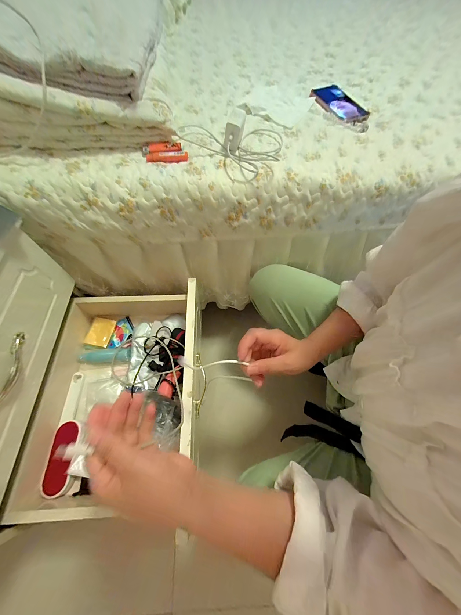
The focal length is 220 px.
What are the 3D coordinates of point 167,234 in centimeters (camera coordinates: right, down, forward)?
(-13.5, -15.8, 47.1)

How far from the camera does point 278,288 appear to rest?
50.8 cm

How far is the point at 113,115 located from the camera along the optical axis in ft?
1.310

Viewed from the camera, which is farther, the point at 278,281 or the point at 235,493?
the point at 278,281

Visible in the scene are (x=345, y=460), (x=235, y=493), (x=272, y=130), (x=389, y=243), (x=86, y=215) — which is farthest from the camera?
(x=272, y=130)

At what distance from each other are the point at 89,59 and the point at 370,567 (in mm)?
760

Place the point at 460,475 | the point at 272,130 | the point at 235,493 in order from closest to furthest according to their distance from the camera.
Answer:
1. the point at 460,475
2. the point at 235,493
3. the point at 272,130

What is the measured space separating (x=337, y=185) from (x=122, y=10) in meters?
0.525

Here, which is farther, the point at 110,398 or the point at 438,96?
the point at 438,96

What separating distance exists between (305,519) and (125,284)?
1.857 feet

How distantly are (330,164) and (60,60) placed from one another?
1.656 ft

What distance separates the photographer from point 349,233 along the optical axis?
0.511m

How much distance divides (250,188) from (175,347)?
1.338 ft

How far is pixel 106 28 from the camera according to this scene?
397 millimetres

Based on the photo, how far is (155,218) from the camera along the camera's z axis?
17.38 inches

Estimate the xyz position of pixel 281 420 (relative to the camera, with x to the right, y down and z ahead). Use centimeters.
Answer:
(15.4, 33.9, 65.4)

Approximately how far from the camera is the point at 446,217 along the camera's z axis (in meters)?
0.175

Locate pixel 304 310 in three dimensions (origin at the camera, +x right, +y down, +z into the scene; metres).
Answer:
(0.155, 0.007, 0.457)

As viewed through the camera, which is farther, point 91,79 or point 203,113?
point 203,113

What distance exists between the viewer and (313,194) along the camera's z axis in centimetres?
44.6

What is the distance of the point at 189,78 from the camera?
61.1 centimetres

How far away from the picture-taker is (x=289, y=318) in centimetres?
47.3

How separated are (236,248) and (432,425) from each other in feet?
1.445
